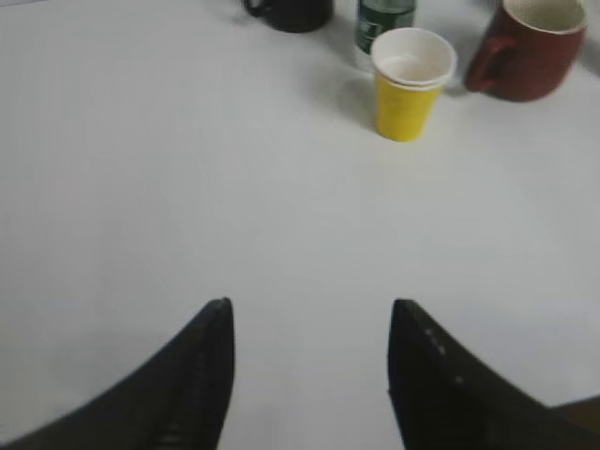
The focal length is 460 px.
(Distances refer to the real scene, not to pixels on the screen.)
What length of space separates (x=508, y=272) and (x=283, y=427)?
0.686 ft

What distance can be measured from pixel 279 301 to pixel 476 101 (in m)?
0.296

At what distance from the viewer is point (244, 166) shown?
429 millimetres

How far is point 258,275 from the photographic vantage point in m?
0.366

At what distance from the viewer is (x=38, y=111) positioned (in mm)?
468

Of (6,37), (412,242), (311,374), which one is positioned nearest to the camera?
(311,374)

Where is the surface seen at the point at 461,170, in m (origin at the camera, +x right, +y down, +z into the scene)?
(0.149, -0.036, 0.427)

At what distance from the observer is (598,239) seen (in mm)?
385

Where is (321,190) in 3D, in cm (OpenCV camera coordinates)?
(1.9, -1.7, 41.3)

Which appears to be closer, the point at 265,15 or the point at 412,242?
the point at 412,242

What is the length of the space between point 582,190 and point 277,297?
0.942ft

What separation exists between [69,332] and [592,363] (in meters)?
0.375

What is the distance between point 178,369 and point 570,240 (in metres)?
0.390

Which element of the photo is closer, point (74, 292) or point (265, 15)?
point (74, 292)

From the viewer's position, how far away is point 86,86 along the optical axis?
1.603 feet

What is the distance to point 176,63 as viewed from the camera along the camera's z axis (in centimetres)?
51.1

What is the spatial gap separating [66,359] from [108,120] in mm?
237

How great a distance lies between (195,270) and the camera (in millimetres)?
368

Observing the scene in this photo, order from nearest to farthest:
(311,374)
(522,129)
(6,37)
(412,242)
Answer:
1. (311,374)
2. (412,242)
3. (522,129)
4. (6,37)

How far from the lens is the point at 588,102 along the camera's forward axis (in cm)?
47.7

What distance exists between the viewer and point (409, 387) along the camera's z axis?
100mm

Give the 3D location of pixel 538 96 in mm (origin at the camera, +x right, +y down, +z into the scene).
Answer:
(242, -115, 472)

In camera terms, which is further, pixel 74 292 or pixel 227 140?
pixel 227 140
